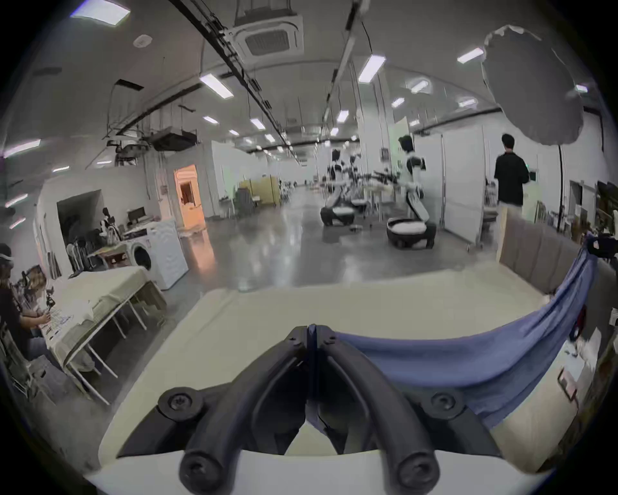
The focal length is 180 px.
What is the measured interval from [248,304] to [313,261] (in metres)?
1.564

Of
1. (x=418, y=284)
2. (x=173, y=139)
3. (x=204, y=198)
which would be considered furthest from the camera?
(x=204, y=198)

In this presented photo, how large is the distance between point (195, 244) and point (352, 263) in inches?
141.88

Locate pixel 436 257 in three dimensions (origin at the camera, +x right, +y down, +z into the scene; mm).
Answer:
(1640, 126, 1994)

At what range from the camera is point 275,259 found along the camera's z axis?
2558 mm

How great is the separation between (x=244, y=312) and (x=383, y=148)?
19.098ft

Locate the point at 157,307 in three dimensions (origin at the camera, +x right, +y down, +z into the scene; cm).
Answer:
(-150.6, 58.9, 134.3)

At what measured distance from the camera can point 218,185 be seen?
5933 mm

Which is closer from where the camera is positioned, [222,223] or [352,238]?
[352,238]

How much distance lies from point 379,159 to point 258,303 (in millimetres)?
5652

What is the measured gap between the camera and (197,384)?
422mm

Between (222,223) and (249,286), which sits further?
(222,223)

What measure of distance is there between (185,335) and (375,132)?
20.535 ft

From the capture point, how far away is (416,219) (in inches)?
91.95

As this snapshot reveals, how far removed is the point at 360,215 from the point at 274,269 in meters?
2.923

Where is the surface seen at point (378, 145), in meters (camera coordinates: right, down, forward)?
(2.123, -3.185, 4.835)

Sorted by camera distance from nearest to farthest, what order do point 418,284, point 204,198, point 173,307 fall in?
1. point 418,284
2. point 173,307
3. point 204,198

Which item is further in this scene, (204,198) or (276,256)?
(204,198)

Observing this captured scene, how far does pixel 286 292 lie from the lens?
929 millimetres

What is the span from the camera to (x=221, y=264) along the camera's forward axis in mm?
2577

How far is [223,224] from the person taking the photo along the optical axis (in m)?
5.360

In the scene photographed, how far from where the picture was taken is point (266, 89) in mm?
5261

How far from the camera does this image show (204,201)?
6053mm
